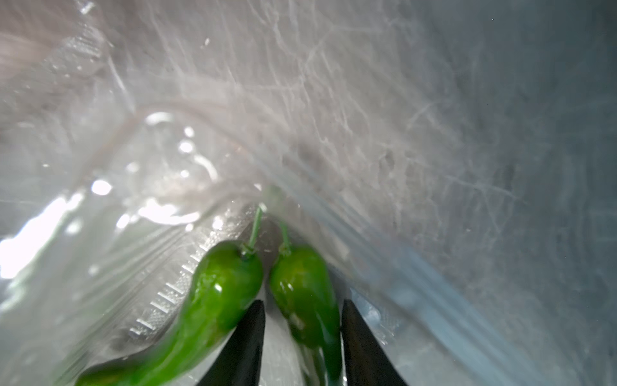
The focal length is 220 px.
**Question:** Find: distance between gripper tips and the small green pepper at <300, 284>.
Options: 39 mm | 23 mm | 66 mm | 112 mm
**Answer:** 23 mm

